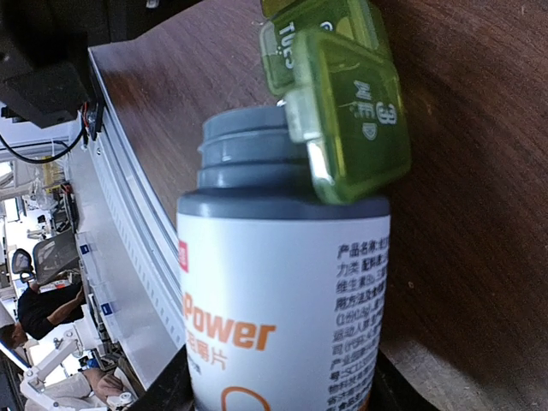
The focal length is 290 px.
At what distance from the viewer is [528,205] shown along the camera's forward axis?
0.208ft

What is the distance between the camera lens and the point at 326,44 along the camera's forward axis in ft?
0.163

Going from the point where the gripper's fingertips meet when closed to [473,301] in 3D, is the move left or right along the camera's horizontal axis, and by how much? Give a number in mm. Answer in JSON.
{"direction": "right", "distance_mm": 64}

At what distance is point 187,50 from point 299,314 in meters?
0.178

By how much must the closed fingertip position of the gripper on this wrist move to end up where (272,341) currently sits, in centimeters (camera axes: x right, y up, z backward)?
(-0.3, 2.9, 4.3)

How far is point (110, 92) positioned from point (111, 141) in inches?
2.41

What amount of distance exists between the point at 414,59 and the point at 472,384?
12.0cm

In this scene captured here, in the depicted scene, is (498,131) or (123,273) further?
(123,273)

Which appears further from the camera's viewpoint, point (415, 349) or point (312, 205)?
point (415, 349)

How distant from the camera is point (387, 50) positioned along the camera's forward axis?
7.1 centimetres

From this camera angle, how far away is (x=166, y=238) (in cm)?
22.9

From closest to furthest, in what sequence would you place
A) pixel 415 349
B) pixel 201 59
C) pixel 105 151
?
pixel 415 349
pixel 201 59
pixel 105 151

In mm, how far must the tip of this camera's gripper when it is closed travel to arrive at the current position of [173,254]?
160

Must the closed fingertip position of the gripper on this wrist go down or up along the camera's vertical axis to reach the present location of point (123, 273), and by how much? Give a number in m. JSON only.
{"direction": "down", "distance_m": 0.043}

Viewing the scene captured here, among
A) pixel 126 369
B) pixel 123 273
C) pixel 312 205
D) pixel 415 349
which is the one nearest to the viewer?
pixel 312 205

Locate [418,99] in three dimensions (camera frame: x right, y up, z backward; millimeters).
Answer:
(45, 33, -82)

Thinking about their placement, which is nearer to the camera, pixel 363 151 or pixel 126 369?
pixel 363 151

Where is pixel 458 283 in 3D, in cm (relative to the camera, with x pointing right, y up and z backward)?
(6.1, -2.7, -8.2)

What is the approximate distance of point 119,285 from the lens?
404mm

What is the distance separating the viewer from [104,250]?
428mm

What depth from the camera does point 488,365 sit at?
75 millimetres

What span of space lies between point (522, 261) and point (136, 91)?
29.1 cm

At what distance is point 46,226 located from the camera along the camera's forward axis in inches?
117.14

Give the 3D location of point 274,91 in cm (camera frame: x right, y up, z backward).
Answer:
(-0.1, 3.8, -9.3)

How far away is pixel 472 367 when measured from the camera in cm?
7.9

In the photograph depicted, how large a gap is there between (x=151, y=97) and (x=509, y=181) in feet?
0.782

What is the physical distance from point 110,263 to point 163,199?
0.290 metres
